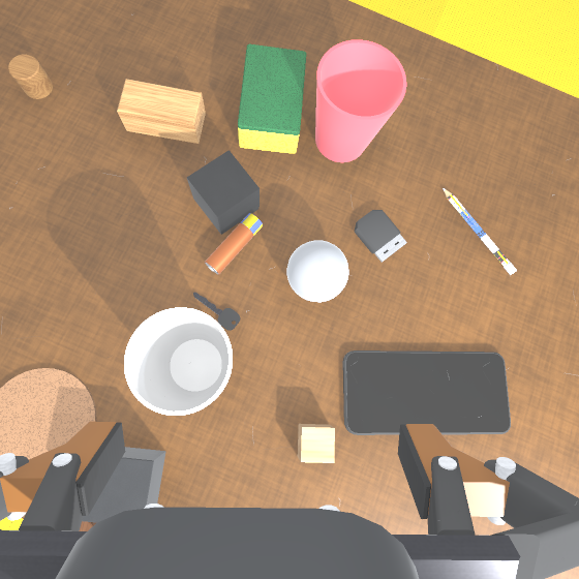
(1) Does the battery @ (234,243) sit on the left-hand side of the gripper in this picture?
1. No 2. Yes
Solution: 2
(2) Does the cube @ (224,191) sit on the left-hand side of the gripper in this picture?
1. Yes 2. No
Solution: 1
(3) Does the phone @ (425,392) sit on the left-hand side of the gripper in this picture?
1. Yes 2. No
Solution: 2
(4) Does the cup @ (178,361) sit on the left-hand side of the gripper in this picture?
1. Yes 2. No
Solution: 1
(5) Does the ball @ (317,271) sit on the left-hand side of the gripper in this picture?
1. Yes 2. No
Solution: 2
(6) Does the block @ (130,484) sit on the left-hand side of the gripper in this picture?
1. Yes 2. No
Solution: 1
